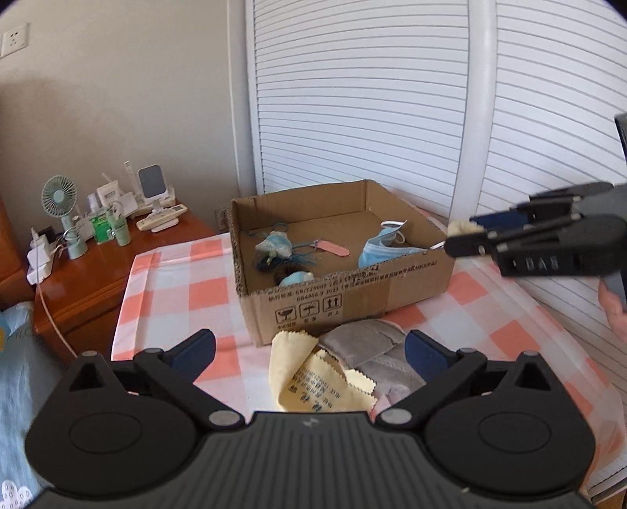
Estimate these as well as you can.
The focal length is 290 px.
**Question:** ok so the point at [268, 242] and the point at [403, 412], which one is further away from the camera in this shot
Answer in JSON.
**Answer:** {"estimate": "point at [268, 242]"}

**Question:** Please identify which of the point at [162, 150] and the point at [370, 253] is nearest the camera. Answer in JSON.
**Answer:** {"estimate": "point at [370, 253]"}

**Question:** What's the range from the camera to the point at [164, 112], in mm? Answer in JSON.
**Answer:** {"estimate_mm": 756}

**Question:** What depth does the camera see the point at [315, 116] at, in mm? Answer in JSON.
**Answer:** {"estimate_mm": 727}

